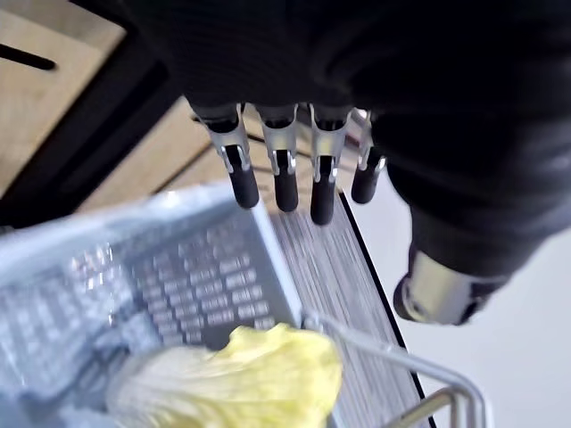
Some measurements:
Q1. Let me know the depth of the point at <216, 41>.
A1. 61 mm

Q2. Work out how far the point at <211, 78> is from the camera's viewpoint.
A2. 71 mm

Q3. camera distance: the point at <81, 86> less than the point at <236, 174>? Return a boolean.
A3. false

Q4. Please tell me the depth of the point at <376, 116> as seen from the camera.
A4. 62 mm

Q5. Would you say the point at <281, 131> is behind the point at <543, 213>, depth-wise, from the camera's view? Return a boolean.
A5. true

